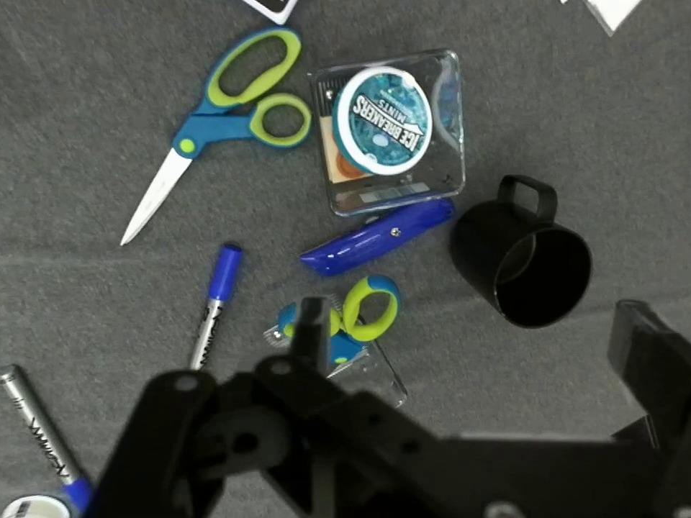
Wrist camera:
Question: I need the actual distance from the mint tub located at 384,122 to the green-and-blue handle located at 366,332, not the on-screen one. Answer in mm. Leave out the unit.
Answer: 153

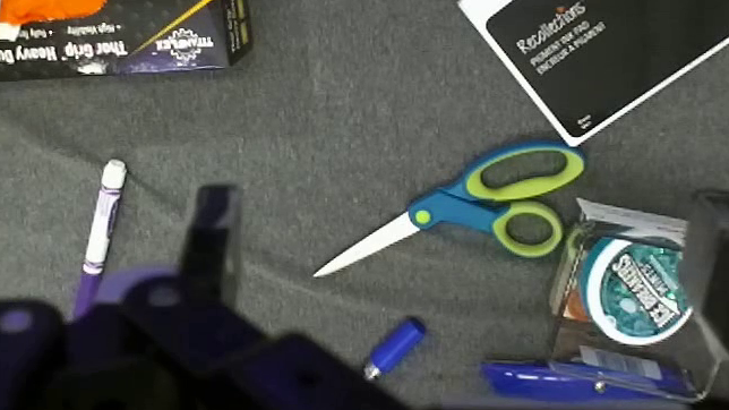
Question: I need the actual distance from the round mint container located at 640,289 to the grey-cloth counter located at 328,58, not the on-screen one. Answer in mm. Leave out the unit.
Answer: 254

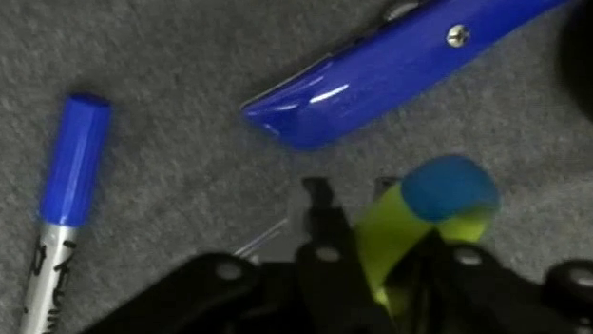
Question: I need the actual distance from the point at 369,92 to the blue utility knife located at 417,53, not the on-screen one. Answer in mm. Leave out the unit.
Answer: 23

